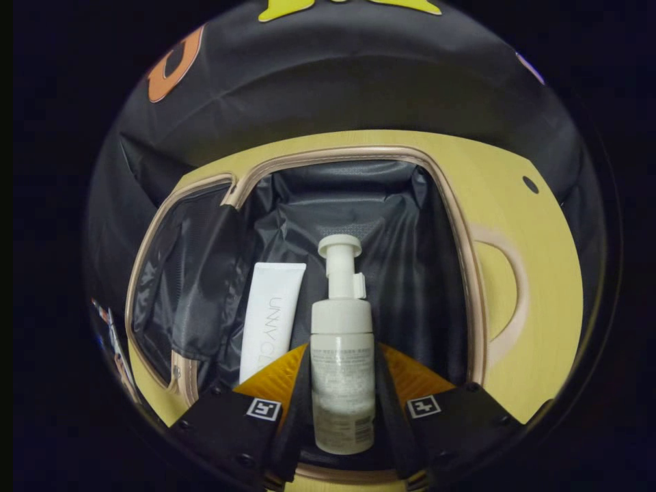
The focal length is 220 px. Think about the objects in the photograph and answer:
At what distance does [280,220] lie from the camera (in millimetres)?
301

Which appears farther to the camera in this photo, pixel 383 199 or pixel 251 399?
pixel 383 199

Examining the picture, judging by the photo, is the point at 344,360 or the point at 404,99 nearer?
the point at 344,360

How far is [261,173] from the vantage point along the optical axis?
0.281 meters

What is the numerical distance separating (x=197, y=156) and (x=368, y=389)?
32.02 inches

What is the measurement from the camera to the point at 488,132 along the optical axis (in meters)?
0.345

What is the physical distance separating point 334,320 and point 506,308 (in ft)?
0.768

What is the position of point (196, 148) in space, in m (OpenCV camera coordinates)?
(-0.447, -0.369, 0.548)

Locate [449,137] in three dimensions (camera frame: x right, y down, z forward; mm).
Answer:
(276, -290, 381)

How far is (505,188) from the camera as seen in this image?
282mm

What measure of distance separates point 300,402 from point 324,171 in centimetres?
28.4

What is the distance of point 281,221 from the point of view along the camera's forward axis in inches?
11.80

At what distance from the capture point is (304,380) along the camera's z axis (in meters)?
0.090

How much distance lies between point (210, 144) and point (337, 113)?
0.419 metres

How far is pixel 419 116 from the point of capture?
37.0cm

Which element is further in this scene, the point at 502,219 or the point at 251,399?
the point at 502,219

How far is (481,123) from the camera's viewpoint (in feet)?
1.080

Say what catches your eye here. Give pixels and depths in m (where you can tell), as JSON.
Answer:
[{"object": "suitcase handle", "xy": [523, 294], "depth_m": 0.188}, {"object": "white pump bottle", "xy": [342, 355], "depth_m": 0.099}, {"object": "white tube", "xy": [269, 321]}, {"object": "wooden table", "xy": [542, 273]}]
